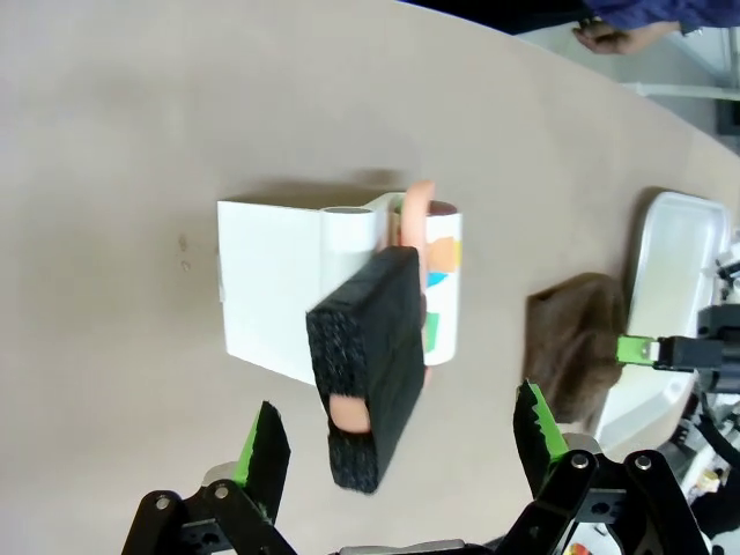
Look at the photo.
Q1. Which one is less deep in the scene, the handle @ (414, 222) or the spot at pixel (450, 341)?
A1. handle @ (414, 222)

